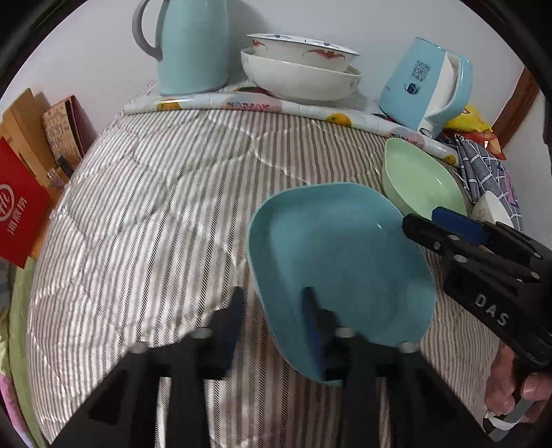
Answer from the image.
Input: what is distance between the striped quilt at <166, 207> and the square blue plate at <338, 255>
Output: 15.9 cm
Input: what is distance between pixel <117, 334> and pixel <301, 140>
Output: 28.0 cm
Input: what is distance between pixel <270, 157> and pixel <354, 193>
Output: 10.1 cm
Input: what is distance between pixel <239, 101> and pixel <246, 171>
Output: 12.5 cm
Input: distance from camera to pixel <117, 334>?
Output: 12.3 cm
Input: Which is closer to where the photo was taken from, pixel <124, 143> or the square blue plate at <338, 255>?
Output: the square blue plate at <338, 255>
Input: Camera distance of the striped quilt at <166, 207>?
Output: 17.9 cm
